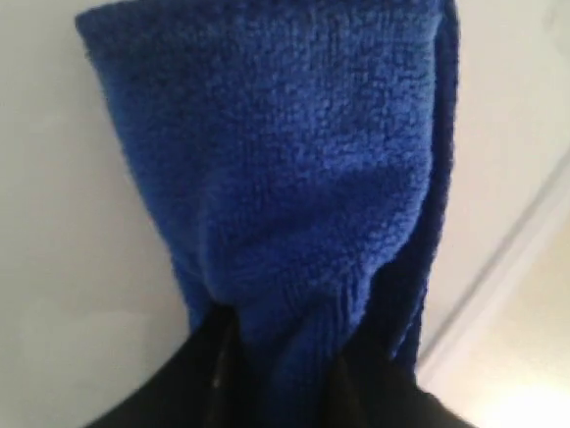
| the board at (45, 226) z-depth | 4.3 inches |
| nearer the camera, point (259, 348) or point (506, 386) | point (259, 348) |
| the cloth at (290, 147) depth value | 3.6 inches |
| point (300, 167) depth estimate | 3.6 inches |
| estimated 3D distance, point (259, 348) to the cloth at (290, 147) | 1.5 inches |
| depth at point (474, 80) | 5.4 inches |
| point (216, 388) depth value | 2.9 inches |
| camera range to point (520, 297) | 6.8 inches |
